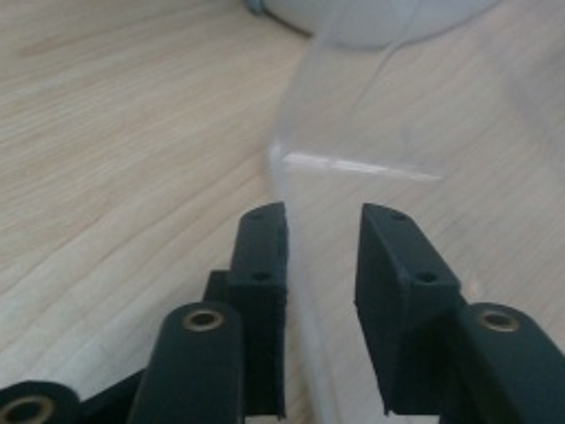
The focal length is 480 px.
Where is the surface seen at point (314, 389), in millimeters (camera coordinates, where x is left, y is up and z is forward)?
(-9, -51, 134)

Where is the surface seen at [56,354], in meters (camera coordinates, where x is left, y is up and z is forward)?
(0.064, -0.040, 0.133)

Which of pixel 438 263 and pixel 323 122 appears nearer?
pixel 438 263

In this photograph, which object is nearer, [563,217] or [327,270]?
[327,270]

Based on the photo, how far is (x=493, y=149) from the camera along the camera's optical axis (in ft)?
0.643

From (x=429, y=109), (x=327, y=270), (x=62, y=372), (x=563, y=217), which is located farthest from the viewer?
(x=429, y=109)

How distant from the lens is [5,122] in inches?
7.08

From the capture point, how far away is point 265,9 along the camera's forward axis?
0.758 feet

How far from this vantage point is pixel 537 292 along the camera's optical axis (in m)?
0.160

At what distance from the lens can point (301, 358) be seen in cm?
13.9

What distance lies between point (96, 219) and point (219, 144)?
0.053 metres

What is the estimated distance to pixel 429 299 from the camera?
76 millimetres

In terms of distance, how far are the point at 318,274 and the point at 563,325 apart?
3.18 inches

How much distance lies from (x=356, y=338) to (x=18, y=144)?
0.138 meters

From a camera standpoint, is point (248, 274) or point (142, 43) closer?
point (248, 274)

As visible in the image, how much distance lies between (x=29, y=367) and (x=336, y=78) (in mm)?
160

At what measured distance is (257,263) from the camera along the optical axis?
8.4 centimetres

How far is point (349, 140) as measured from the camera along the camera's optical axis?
19.1 cm

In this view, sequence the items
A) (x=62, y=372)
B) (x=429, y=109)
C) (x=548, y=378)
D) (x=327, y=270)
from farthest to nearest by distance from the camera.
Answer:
(x=429, y=109)
(x=327, y=270)
(x=62, y=372)
(x=548, y=378)

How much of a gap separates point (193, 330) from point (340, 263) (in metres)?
0.095

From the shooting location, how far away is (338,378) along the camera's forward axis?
0.137 m

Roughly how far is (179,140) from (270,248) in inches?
4.18

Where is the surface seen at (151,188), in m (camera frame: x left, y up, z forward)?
(0.046, 0.008, 0.169)
